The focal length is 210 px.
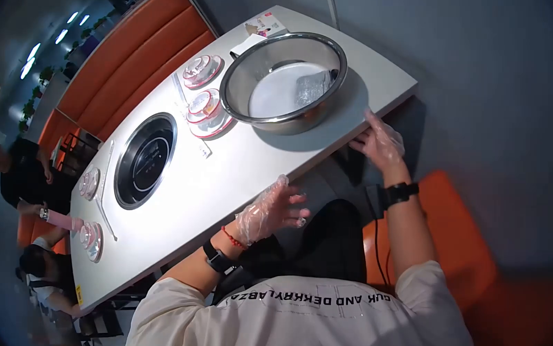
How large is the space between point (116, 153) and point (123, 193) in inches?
7.48

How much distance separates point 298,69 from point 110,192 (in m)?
0.810

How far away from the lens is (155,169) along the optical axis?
0.676 m

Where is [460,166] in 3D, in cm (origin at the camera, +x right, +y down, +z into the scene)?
(55.5, -1.7, 46.4)

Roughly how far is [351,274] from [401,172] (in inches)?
11.06

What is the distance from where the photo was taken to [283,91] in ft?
1.608

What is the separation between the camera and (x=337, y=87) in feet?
1.127

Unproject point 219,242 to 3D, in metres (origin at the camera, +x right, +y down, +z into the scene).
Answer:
(-0.107, 0.129, 0.373)

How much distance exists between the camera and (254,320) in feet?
0.617

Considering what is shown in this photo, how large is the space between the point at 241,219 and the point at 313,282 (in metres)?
0.171

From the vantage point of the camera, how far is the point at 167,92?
2.444 feet

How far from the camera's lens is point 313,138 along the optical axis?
44.1 centimetres

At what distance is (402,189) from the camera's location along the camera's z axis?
360mm

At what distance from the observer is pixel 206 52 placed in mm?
767

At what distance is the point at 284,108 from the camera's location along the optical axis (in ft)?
1.540

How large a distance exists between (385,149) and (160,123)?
2.586 ft

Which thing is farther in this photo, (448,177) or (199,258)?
(448,177)

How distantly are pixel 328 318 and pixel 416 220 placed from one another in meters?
0.265

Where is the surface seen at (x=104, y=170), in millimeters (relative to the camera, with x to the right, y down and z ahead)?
(-790, -9, 741)
